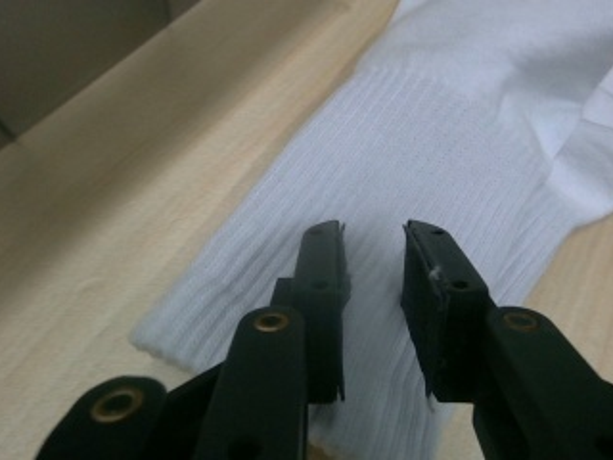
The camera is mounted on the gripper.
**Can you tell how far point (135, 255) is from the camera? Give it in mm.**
The camera sees point (135, 255) at a depth of 114mm.

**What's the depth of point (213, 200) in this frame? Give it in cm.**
Point (213, 200) is at a depth of 12cm.

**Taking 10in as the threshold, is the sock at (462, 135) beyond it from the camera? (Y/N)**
N.

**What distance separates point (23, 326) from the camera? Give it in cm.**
From the viewpoint of this photo, point (23, 326) is 10cm away.

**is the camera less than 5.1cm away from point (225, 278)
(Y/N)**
N.

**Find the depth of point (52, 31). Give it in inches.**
The distance from the camera to point (52, 31) is 4in.

